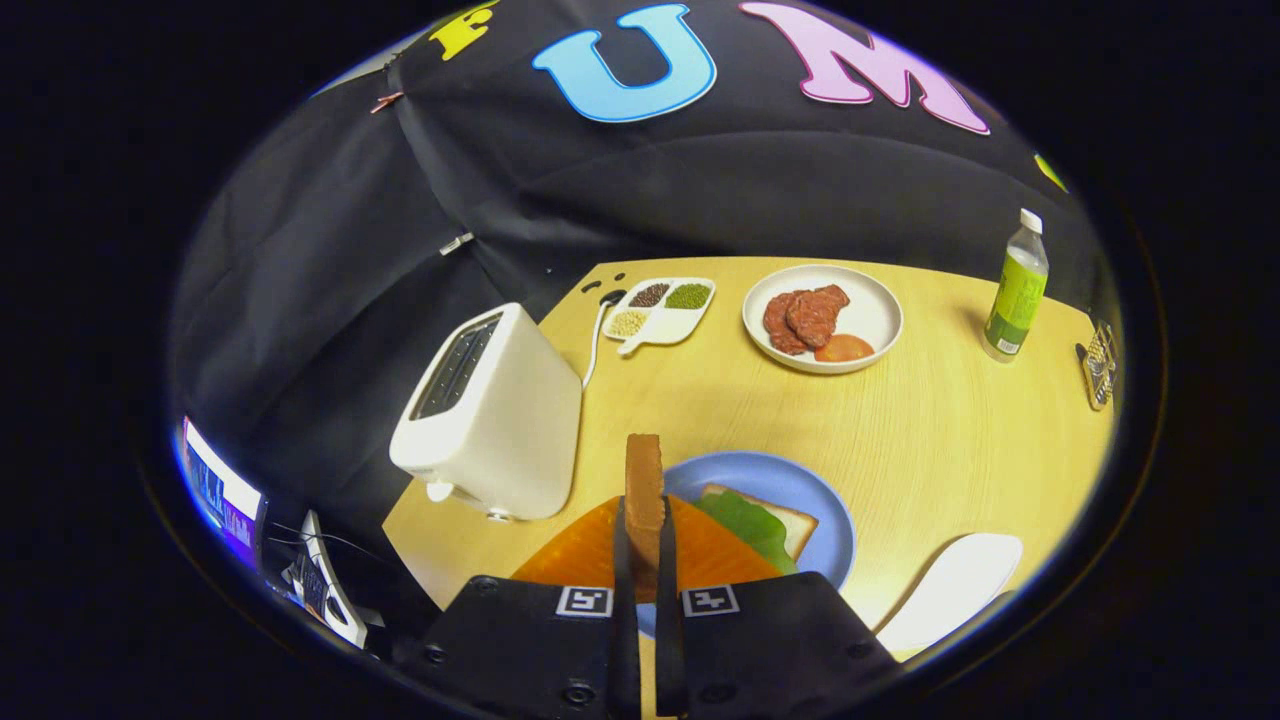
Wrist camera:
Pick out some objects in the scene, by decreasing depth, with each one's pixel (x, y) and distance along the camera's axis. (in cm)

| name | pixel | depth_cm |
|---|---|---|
| white divided dish | [662, 325] | 44.8 |
| brown meat patty | [782, 337] | 36.0 |
| white bowl | [874, 314] | 34.3 |
| white toaster | [491, 423] | 23.3 |
| blue plate | [830, 550] | 18.5 |

